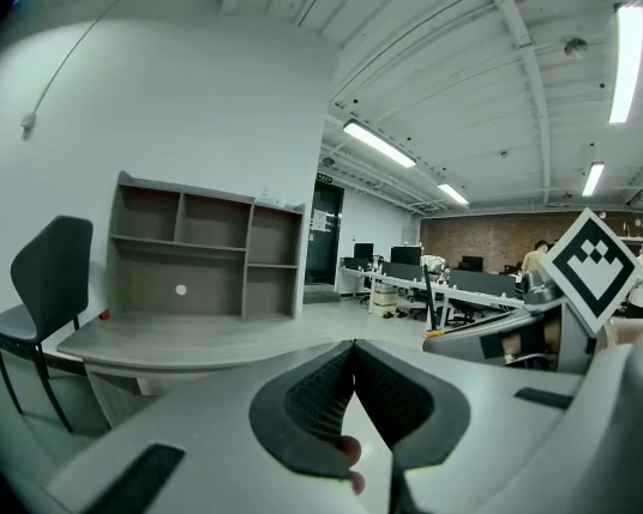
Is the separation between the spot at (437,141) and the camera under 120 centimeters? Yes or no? no
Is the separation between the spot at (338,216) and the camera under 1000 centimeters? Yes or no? yes
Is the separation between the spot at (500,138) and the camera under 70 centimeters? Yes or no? no
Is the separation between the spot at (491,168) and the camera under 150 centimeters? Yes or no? no
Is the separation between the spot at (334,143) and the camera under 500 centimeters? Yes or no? yes
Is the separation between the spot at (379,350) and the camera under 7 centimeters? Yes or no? no
